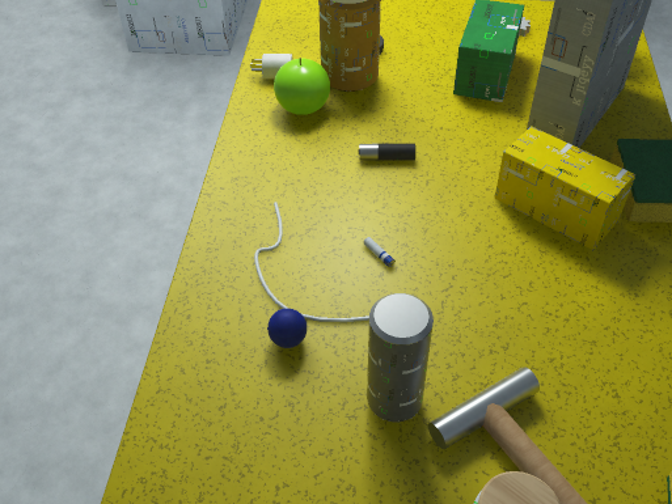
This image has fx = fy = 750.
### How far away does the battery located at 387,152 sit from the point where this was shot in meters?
0.935 meters

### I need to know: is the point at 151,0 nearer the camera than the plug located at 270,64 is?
no

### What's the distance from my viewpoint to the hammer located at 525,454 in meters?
0.658 meters

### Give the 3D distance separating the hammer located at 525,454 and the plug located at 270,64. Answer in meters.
0.637 meters

